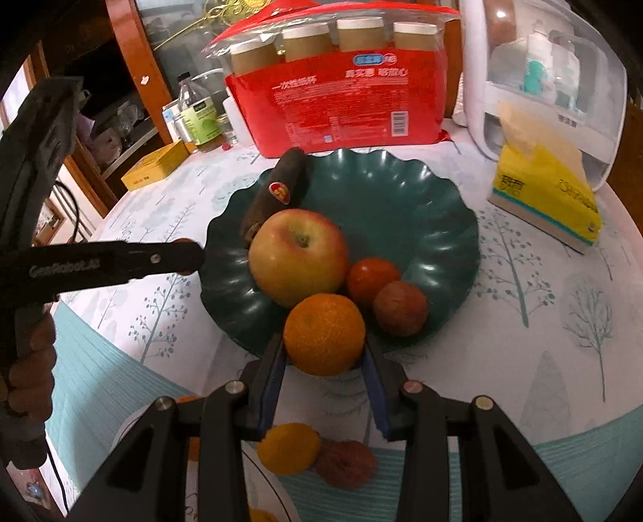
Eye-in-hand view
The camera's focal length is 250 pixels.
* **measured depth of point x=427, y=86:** 22 cm.
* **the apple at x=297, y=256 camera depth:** 14 cm.
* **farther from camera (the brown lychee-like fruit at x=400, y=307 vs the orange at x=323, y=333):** The brown lychee-like fruit.
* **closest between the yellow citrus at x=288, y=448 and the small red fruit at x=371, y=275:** The yellow citrus.
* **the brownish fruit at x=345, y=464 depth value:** 10 cm.
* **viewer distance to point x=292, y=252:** 14 cm.
